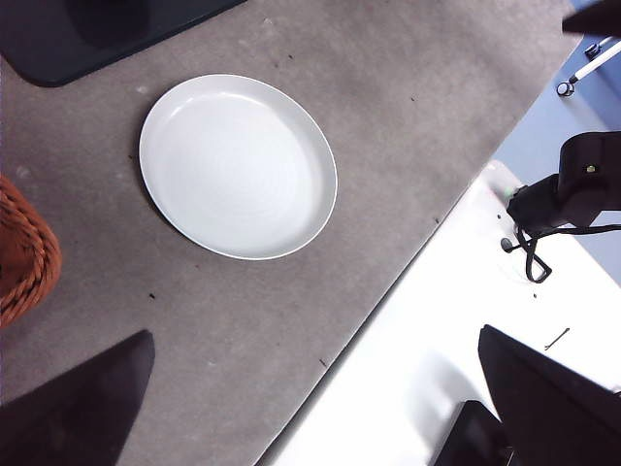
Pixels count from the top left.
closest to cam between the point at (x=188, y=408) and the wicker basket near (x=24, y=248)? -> the wicker basket near (x=24, y=248)
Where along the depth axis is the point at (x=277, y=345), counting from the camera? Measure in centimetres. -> 38.8 centimetres
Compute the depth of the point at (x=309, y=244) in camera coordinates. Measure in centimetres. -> 43.3 centimetres
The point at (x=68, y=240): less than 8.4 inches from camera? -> nope
